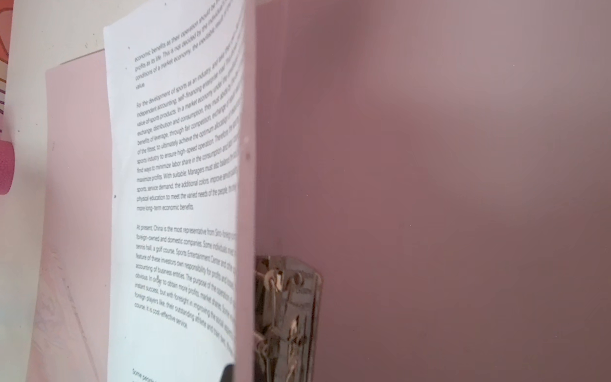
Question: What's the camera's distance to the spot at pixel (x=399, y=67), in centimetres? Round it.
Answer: 12 centimetres.

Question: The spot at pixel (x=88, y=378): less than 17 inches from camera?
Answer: Yes.

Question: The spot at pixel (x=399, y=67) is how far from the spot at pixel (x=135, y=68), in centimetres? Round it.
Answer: That's roughly 16 centimetres.

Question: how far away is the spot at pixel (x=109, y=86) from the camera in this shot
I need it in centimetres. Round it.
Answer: I'd estimate 21 centimetres.

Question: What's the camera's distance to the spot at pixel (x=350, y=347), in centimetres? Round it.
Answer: I'd say 12 centimetres.

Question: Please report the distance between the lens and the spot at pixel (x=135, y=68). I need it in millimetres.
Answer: The camera is 195 millimetres from the spot at pixel (x=135, y=68).

